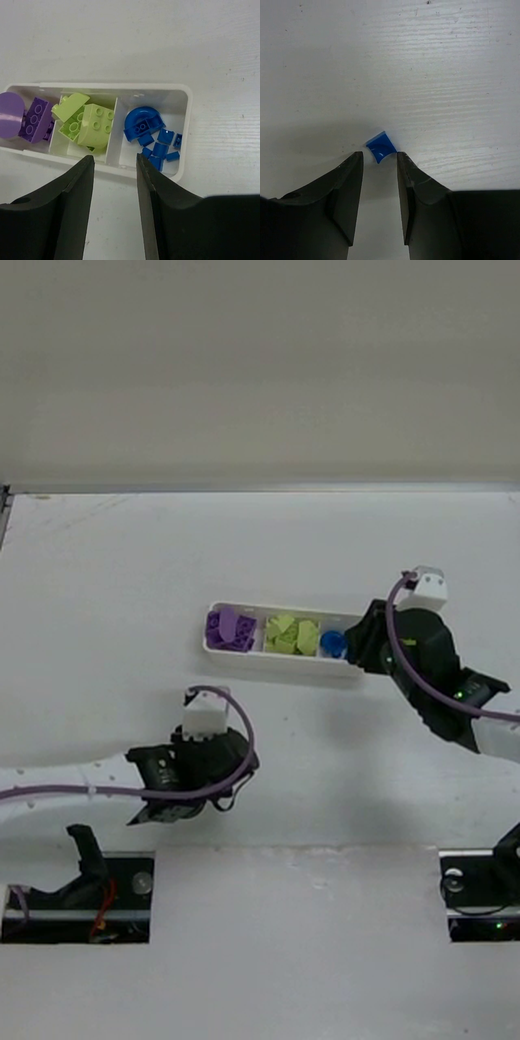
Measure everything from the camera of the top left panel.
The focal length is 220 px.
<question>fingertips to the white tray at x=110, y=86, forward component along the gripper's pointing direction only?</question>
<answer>0.113 meters</answer>
